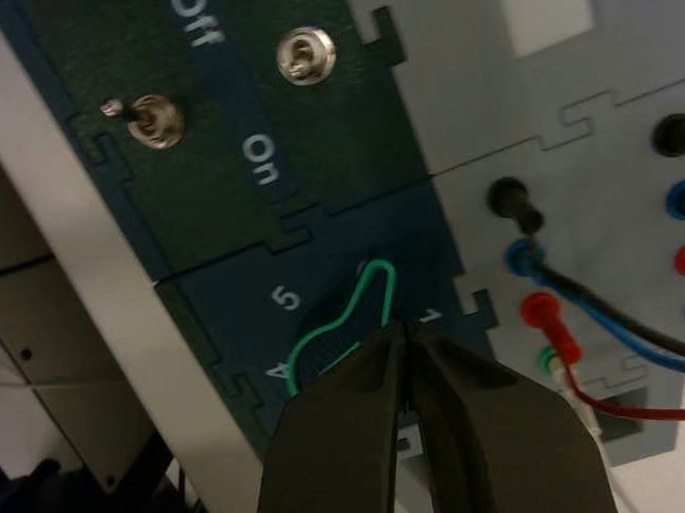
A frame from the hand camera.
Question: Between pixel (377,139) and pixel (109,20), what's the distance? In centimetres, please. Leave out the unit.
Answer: 8.9

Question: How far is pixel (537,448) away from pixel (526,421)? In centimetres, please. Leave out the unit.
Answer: 0.5

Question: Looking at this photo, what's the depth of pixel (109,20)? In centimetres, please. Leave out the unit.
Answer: 14.4

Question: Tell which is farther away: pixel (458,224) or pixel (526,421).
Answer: pixel (458,224)

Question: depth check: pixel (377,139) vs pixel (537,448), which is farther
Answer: pixel (377,139)

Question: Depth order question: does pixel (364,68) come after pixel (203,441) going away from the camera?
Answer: no

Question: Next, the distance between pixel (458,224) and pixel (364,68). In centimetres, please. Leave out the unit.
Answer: 6.0

